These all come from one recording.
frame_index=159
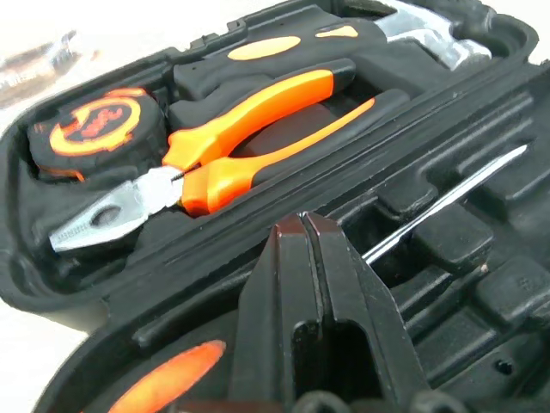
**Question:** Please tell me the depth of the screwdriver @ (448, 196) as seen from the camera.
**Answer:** 0.114 metres

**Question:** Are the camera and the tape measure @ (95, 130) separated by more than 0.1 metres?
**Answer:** Yep

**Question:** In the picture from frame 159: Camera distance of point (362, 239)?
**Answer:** 0.102 metres

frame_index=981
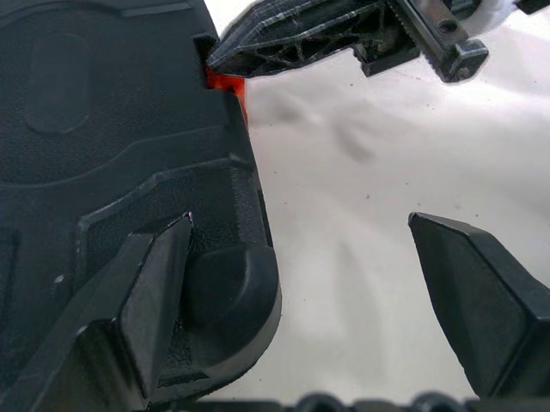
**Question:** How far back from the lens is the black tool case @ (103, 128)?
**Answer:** 0.127 metres

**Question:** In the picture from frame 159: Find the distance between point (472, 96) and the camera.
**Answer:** 0.131 metres

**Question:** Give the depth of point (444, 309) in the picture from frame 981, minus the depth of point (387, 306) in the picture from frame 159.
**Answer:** 0.027 metres

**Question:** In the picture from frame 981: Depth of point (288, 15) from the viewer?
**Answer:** 0.130 metres

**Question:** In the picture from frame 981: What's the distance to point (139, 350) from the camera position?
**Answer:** 0.066 metres

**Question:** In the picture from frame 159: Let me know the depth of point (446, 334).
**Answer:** 0.094 metres

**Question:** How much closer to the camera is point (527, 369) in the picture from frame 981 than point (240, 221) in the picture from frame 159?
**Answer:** 0.048 metres

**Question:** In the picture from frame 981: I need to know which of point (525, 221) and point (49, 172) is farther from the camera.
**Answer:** Point (525, 221)

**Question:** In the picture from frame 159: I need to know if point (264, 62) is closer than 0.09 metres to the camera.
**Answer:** Nope

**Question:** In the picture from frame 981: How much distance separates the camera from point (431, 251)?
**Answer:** 0.093 metres

